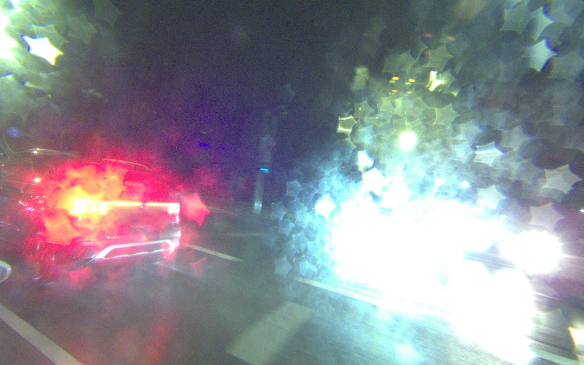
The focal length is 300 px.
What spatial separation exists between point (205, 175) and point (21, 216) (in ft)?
230

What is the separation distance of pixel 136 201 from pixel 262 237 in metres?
5.65

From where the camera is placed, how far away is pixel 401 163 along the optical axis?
28.6m

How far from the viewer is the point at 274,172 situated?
62.7 m

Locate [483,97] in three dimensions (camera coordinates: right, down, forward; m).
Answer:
(0.90, -0.43, 1.43)

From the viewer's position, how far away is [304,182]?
6675 cm

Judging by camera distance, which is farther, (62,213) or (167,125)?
(167,125)

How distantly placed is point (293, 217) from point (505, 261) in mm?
10518

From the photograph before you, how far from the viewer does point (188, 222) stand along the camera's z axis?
13.8 ft

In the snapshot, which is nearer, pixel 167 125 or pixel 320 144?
pixel 167 125

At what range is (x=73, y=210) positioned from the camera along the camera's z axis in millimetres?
3289

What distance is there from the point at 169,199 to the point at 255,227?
7276 mm

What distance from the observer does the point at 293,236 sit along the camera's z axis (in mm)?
10142

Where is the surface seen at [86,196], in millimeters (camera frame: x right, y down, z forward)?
(-2259, 60, 3273)

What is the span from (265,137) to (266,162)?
132 cm

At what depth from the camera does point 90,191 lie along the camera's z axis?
3356mm

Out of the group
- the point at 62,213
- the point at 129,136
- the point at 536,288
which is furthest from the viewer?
the point at 129,136

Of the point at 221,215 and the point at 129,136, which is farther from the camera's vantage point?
the point at 129,136

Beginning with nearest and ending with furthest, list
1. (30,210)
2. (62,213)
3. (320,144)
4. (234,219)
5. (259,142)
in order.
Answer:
(62,213) → (30,210) → (234,219) → (259,142) → (320,144)

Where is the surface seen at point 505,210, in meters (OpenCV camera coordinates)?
(56.44, 4.92, 79.71)

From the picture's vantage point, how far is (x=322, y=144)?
78.7 m

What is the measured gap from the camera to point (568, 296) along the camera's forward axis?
6879 mm

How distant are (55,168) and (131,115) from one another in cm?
2422
